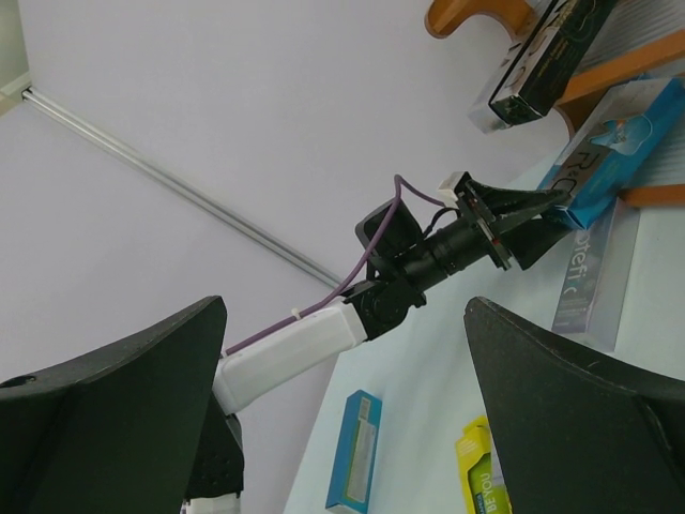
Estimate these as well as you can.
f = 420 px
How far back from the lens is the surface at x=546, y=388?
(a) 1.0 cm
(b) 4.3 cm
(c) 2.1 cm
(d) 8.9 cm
(d) 8.9 cm

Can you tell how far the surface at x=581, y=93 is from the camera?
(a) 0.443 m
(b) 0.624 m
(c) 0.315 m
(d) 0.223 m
(a) 0.443 m

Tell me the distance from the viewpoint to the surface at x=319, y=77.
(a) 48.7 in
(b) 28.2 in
(b) 28.2 in

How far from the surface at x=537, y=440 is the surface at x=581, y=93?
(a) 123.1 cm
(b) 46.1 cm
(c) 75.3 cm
(b) 46.1 cm

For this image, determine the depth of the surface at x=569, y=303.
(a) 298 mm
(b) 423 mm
(b) 423 mm

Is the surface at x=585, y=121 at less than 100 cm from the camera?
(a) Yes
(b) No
(a) Yes

